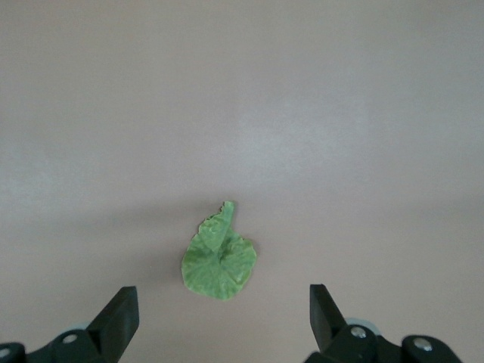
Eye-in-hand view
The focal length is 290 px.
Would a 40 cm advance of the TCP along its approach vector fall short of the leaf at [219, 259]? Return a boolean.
false
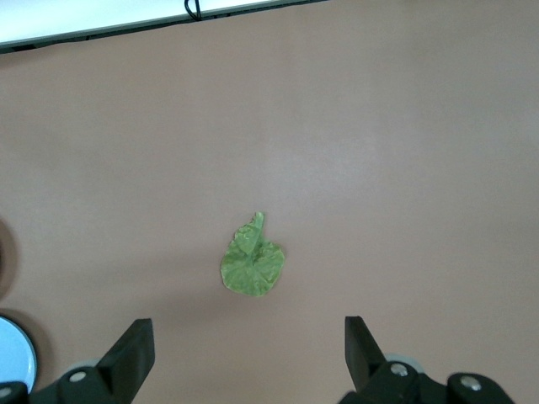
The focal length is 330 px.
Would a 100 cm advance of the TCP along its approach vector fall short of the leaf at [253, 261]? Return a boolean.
false
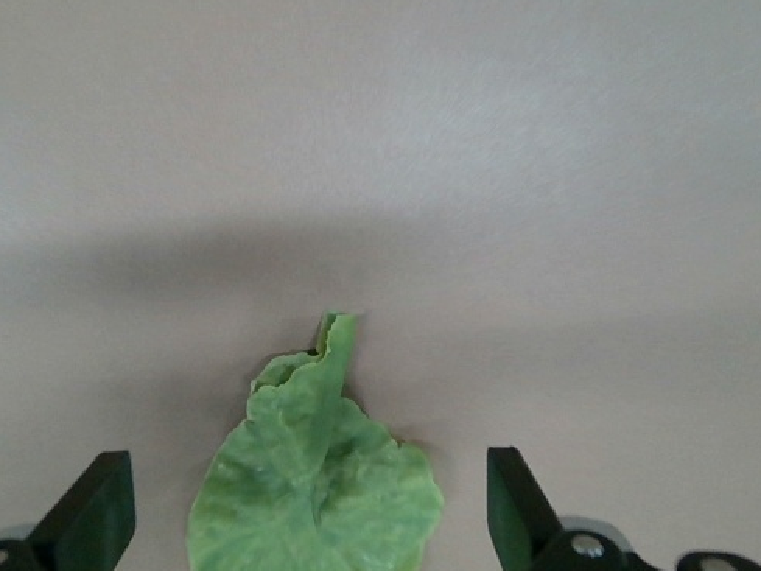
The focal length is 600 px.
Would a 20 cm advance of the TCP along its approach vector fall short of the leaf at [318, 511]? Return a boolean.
false
